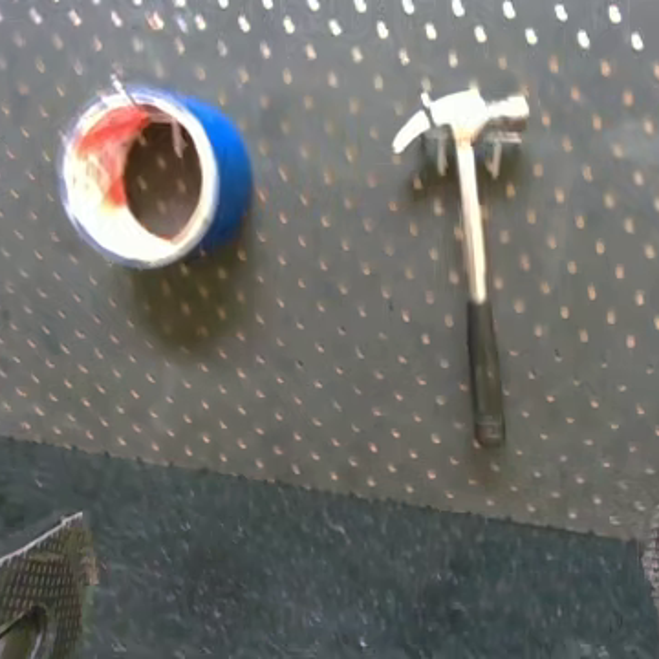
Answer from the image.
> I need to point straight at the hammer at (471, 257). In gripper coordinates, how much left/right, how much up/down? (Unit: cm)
Shift 5.0 centimetres to the right and 4.4 centimetres down.
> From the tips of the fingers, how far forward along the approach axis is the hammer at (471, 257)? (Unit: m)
It's 0.236 metres.
